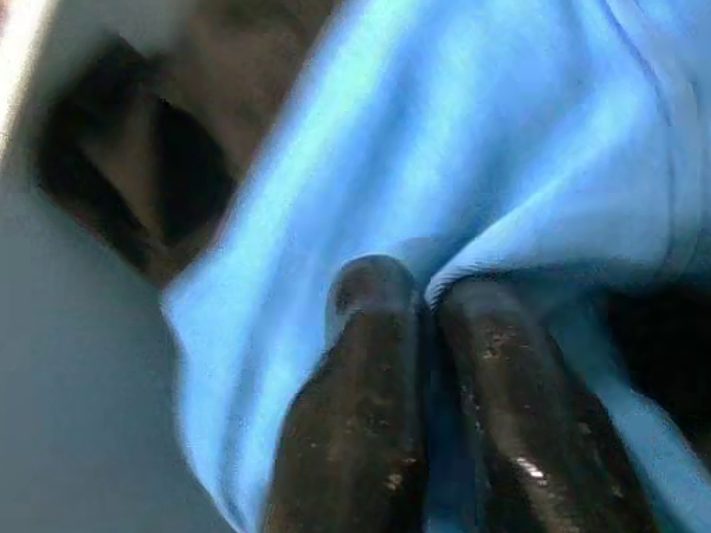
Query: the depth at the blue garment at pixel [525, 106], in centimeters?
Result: 10.2 cm
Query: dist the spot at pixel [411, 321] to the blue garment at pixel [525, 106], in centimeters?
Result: 5.1 cm
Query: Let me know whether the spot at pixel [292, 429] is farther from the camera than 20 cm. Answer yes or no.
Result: no
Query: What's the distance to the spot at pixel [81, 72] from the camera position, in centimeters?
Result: 24.5 cm
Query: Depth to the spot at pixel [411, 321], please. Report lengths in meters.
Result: 0.079 m
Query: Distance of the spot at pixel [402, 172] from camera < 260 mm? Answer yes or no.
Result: yes
